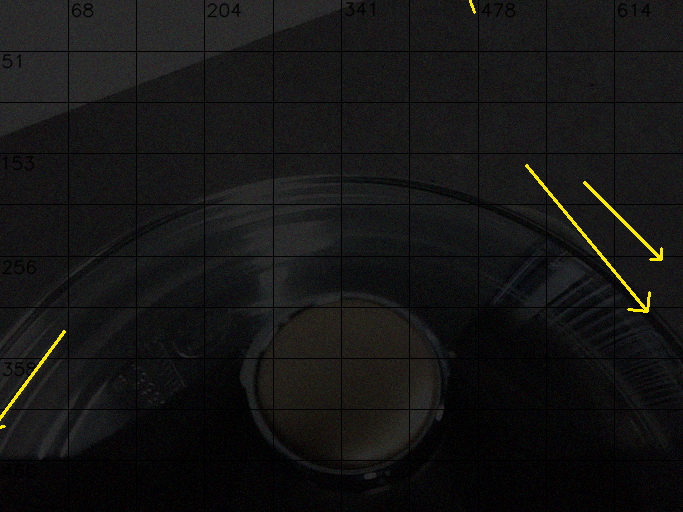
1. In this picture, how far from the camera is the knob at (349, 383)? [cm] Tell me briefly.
9.9 centimetres.
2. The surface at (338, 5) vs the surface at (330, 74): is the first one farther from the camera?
Yes.
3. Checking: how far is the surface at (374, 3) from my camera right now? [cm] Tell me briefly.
62.4 centimetres.
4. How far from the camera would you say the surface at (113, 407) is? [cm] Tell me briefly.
I'd estimate 15.3 centimetres.
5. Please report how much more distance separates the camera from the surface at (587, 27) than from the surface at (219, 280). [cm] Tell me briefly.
40.8 centimetres.
